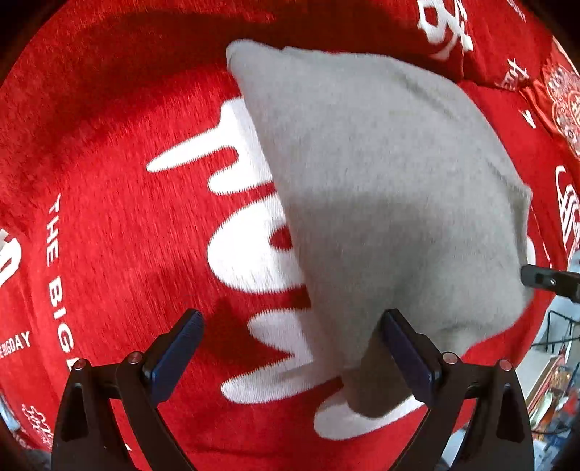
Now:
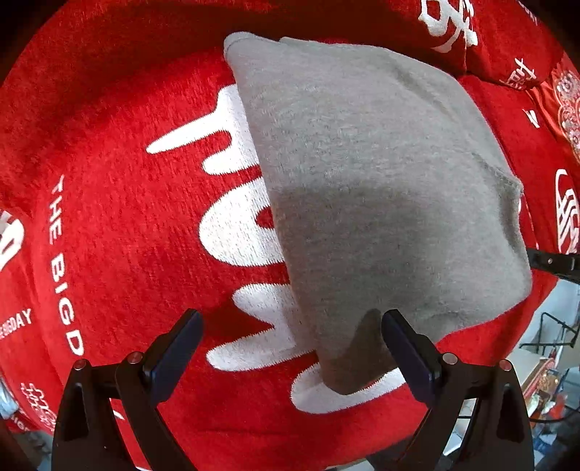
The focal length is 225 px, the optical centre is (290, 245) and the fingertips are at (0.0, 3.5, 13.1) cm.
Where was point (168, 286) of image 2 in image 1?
[175, 314]
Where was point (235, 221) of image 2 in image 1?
[246, 243]
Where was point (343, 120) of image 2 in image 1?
[356, 130]
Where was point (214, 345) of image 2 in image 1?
[229, 377]
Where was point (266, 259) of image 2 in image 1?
[283, 284]
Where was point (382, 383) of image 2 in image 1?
[407, 403]
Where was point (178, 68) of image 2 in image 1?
[178, 82]
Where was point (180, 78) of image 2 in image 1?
[180, 93]
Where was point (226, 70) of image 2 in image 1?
[228, 84]
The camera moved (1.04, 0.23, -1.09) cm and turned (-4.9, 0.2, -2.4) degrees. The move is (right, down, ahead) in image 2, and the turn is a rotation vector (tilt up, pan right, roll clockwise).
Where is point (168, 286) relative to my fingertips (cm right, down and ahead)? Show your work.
Same point in image 1: (175, 314)
Lens distortion: too large to triangulate
Depth by eye ≈ 14.8 cm
Right of the camera ≈ -9.1 cm
Down from the camera ≈ 3.0 cm
From the fingertips = (right, down, depth) - fingertips = (-9.1, 3.0, 14.8) - (0.0, 3.5, 13.1) = (-9.1, -0.5, 1.7) cm
Is that point where the fingertips would close? no
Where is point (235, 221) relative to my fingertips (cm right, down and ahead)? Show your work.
Same point in image 1: (246, 243)
Lens distortion: too large to triangulate
Depth by eye ≈ 15.5 cm
Right of the camera ≈ -4.0 cm
Down from the camera ≈ -1.7 cm
From the fingertips = (right, down, depth) - fingertips = (-4.0, -1.7, 15.5) - (0.0, 3.5, 13.1) = (-4.0, -5.2, 2.4) cm
Is that point where the fingertips would close? no
